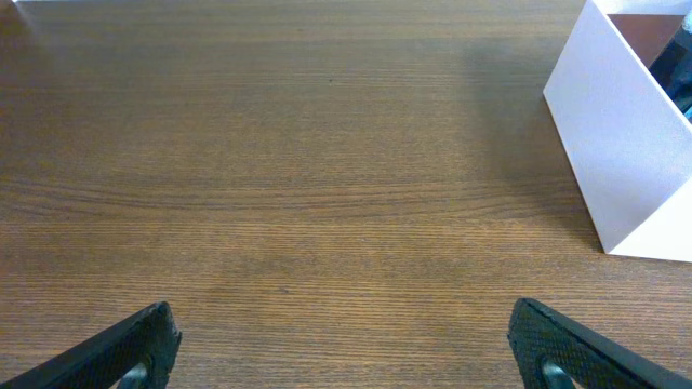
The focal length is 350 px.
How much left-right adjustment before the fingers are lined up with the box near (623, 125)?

Looks like 0.180 meters to the right.

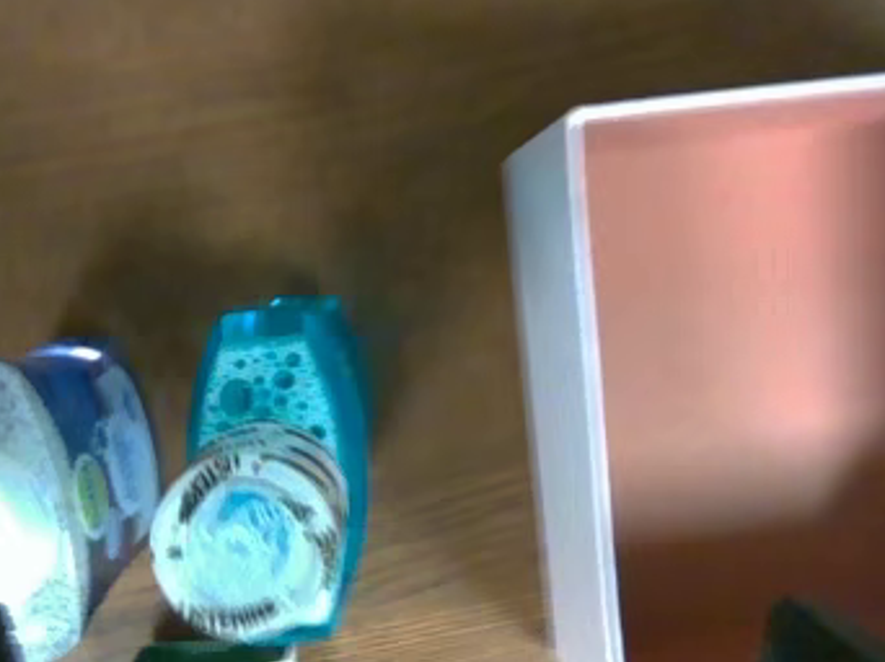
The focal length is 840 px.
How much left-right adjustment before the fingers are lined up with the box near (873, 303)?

Looks like 0.177 meters to the right.

